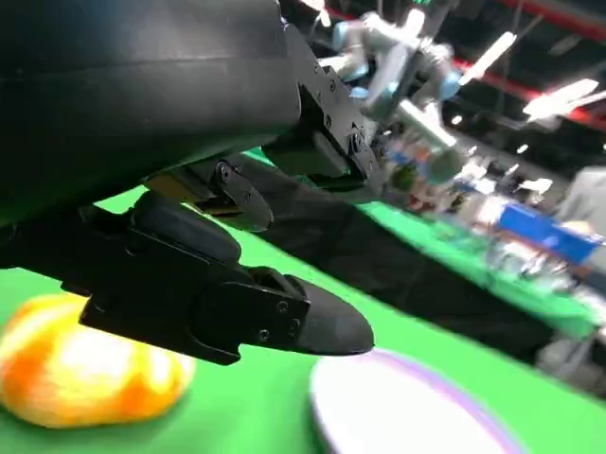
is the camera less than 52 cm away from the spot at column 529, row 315 nope
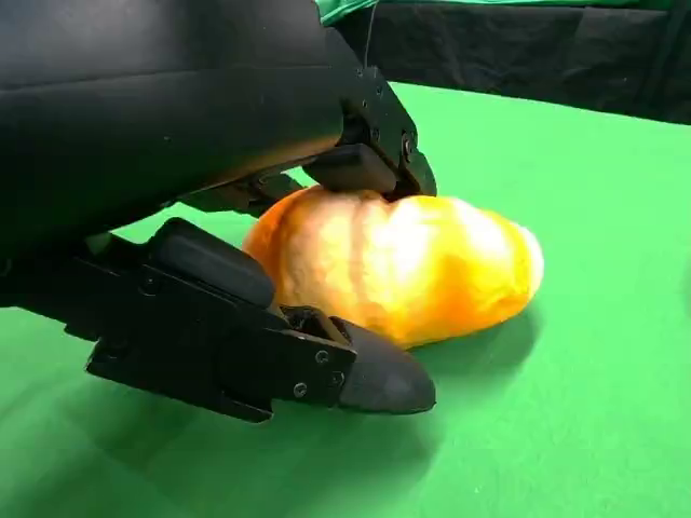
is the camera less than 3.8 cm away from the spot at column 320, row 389 nope
